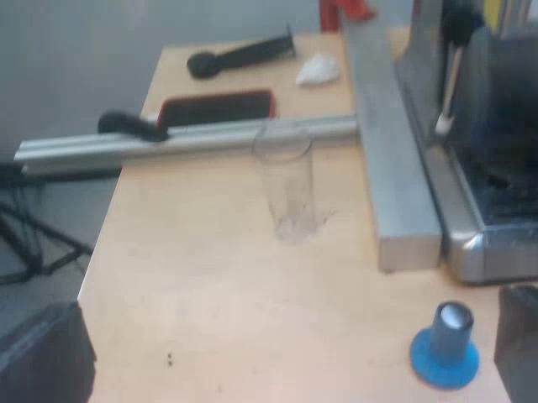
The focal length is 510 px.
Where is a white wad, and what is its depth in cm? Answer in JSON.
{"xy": [318, 70], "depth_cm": 67.1}
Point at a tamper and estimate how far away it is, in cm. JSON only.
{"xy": [445, 346], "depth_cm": 36.6}
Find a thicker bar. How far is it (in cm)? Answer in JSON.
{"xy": [395, 159], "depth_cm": 49.0}
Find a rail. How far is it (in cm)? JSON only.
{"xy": [186, 143], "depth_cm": 58.8}
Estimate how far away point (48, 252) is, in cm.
157.1
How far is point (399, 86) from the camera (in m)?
0.58
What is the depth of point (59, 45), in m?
1.35
